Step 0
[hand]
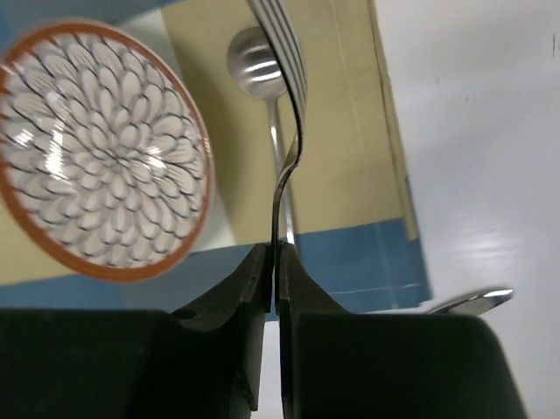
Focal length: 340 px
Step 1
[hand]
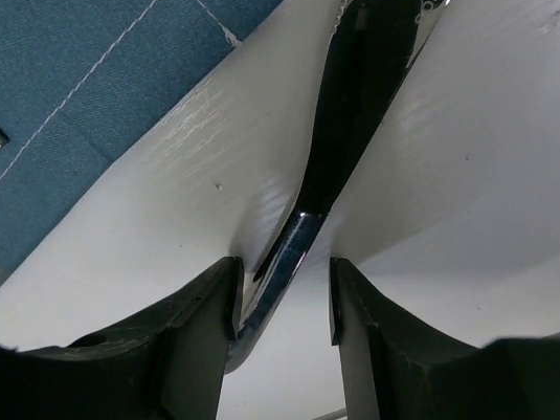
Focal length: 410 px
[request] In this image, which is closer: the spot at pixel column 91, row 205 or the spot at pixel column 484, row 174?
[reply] The spot at pixel column 484, row 174
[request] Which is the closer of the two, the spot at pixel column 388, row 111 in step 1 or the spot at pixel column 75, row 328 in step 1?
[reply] The spot at pixel column 388, row 111 in step 1
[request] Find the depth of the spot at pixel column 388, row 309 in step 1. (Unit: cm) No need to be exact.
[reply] 9 cm
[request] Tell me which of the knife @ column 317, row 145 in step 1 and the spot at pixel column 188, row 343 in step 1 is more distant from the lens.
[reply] The knife @ column 317, row 145 in step 1
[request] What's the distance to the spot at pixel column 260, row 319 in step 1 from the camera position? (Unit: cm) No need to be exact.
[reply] 17 cm
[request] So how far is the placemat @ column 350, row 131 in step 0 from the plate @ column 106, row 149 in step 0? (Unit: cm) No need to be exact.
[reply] 21 cm
